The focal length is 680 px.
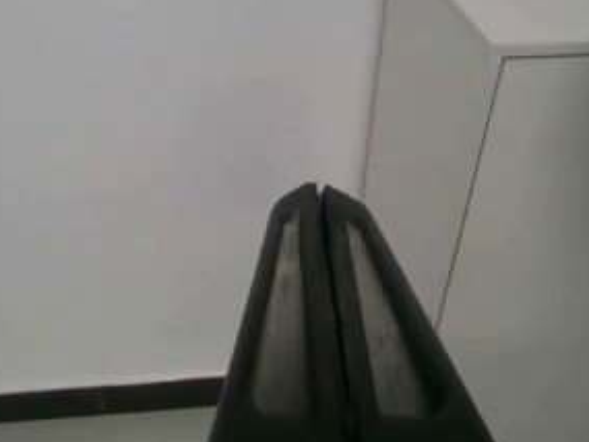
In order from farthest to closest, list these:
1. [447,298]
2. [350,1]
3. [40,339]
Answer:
[40,339] > [350,1] > [447,298]

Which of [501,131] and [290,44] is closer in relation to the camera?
[501,131]

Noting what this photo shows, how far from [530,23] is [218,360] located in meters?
0.82

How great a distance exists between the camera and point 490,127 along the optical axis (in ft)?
1.86

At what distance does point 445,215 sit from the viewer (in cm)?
67.2

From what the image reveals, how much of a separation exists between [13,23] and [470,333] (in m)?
0.63

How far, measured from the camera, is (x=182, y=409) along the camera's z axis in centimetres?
124.8

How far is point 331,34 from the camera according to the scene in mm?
851

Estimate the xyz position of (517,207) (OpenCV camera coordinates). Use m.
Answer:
(0.206, -0.012, 0.636)

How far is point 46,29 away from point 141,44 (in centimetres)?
11.1

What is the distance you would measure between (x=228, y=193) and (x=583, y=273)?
1.581 ft

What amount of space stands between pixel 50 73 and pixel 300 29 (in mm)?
312

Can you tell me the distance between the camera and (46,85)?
831mm

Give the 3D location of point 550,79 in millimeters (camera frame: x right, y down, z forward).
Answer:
(203, -113, 550)

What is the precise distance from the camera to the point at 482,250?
66.5cm

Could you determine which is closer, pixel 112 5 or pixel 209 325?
pixel 112 5

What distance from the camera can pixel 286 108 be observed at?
90.4cm

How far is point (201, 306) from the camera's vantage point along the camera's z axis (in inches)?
43.61

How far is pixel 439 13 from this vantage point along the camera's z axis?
25.87 inches

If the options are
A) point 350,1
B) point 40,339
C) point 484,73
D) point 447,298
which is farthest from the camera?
point 40,339

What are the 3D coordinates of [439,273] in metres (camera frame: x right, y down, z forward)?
(0.147, 0.054, 0.697)

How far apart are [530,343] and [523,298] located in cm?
8.7
